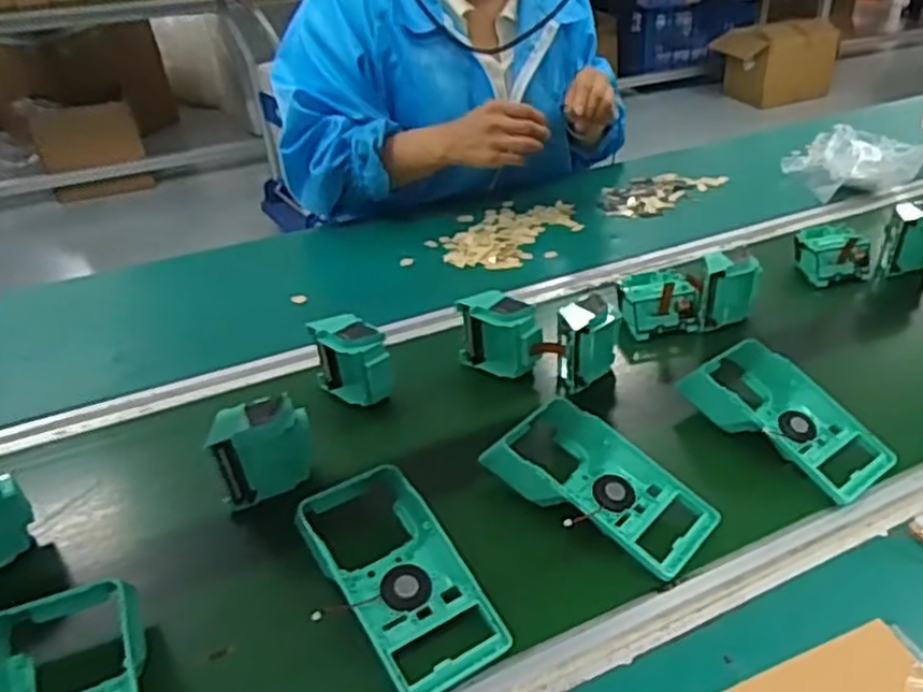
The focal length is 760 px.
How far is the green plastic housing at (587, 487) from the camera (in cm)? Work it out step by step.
Edge pixels: (517, 424), (691, 558)
Physical size ≈ 17.5 cm
Size in the image = √((691 - 517)² + (558 - 424)²) = 220 px
Depth = focal length × physical size / size in the image = 760 × 17.5 / 220 = 60.5 cm
